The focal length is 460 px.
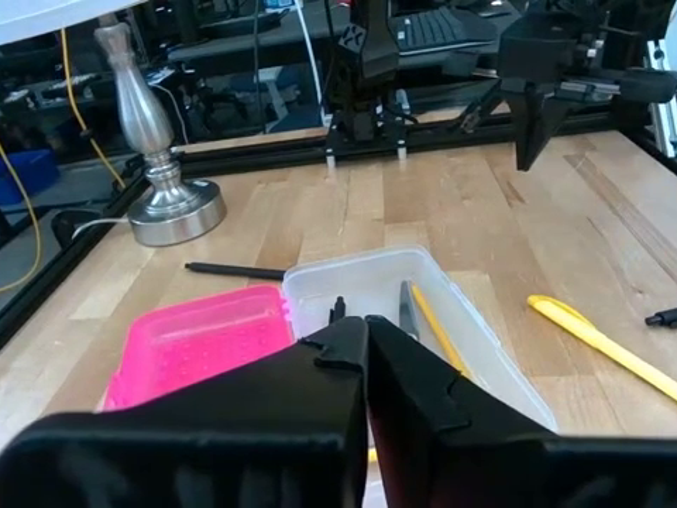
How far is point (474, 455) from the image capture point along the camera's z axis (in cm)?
5.0

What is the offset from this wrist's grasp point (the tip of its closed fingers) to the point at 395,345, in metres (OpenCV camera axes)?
(0.008, -0.003, -0.022)

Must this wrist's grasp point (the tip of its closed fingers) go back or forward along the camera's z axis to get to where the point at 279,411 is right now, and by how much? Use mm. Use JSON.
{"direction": "back", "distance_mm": 58}

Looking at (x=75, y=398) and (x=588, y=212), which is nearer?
(x=75, y=398)

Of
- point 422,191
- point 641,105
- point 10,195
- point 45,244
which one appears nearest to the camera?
point 422,191

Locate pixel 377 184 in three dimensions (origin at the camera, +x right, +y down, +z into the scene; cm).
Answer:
(5.2, -9.6, 63.8)

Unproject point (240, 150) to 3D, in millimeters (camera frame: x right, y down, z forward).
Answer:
(-173, -182, 793)

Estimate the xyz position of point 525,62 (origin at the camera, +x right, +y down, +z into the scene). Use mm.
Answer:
(145, -149, 367)

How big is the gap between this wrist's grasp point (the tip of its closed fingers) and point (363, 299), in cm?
31.5

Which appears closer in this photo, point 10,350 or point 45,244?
point 10,350

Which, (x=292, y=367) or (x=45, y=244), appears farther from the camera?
(x=45, y=244)

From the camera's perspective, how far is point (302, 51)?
0.99 meters

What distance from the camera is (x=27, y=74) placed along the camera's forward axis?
7.875ft

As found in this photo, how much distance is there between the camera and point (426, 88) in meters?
0.98

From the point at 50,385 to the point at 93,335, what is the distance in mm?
65

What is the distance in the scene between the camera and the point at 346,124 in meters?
0.71

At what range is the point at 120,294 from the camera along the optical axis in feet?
1.61

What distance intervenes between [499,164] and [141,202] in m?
0.49

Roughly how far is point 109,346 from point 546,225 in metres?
0.46

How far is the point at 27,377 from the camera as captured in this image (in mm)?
396

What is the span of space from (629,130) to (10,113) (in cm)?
244.0

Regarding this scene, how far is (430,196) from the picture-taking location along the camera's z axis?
0.59 metres

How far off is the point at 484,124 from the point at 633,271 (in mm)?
368

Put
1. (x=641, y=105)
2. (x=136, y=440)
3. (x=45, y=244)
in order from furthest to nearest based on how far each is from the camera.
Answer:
(x=45, y=244) → (x=641, y=105) → (x=136, y=440)

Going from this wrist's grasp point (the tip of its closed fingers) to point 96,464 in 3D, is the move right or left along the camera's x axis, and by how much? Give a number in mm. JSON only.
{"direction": "left", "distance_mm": 22}

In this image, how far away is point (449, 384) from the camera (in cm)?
7.2

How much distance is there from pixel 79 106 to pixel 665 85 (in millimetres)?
2174
